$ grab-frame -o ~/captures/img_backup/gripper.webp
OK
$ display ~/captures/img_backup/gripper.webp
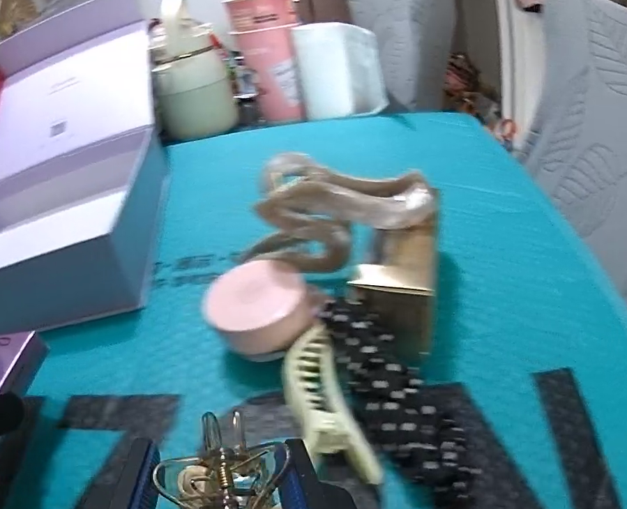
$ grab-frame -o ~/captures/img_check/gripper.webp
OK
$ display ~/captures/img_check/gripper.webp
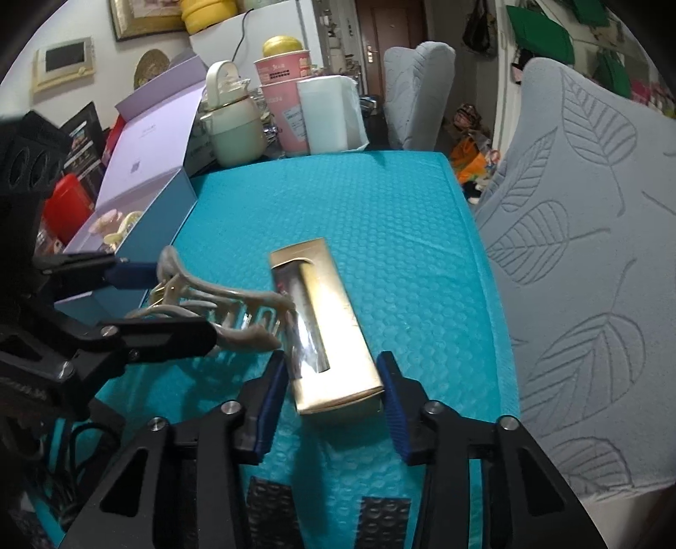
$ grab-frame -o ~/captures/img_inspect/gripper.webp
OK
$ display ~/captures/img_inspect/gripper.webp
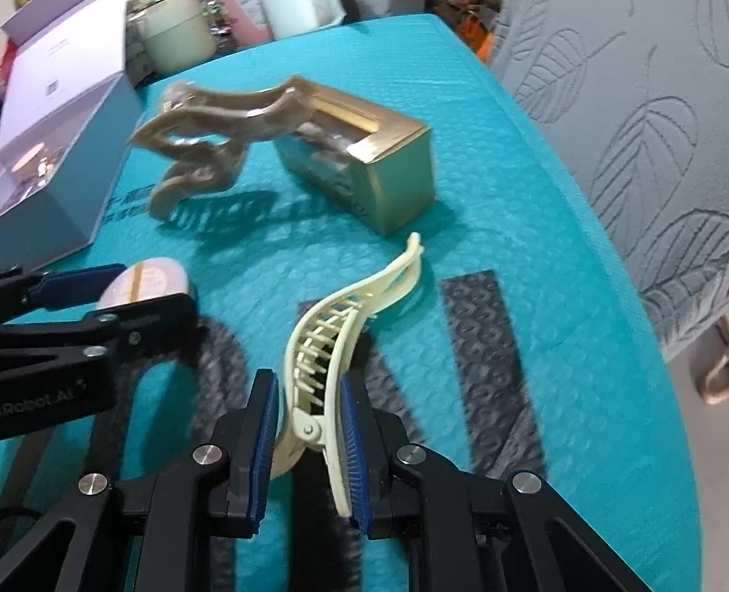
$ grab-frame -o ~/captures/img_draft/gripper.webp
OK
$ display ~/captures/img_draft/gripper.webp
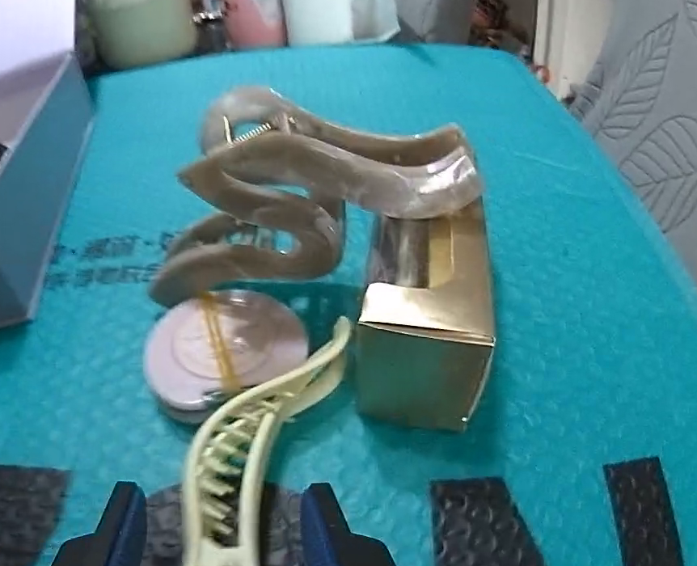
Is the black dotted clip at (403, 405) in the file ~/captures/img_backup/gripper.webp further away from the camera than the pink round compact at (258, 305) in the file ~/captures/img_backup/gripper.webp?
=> No.
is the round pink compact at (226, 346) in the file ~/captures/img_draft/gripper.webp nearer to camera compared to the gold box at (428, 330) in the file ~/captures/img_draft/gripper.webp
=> No.
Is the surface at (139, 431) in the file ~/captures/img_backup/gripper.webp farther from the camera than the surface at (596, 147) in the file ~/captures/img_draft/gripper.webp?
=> No.
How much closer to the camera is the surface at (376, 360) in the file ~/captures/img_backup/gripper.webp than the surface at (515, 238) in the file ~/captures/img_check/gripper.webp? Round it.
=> 0.07m.
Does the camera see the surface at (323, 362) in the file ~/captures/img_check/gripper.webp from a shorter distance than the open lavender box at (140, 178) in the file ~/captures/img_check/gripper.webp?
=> Yes.
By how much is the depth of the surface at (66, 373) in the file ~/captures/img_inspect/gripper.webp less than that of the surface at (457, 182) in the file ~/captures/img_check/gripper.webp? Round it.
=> 0.16m.
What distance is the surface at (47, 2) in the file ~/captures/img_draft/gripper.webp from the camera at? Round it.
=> Around 0.31m.
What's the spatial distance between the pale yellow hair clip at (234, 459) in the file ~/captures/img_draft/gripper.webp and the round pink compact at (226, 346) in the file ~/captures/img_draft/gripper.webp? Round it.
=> Around 0.04m.
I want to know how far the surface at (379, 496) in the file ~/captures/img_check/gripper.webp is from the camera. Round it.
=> Around 0.10m.
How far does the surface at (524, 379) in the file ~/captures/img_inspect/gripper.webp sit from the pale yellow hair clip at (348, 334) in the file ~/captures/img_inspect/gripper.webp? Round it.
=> Around 0.07m.
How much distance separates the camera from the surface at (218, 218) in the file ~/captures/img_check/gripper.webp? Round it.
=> Around 0.28m.
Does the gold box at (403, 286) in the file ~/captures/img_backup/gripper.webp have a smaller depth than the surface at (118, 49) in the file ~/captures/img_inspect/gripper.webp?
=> Yes.
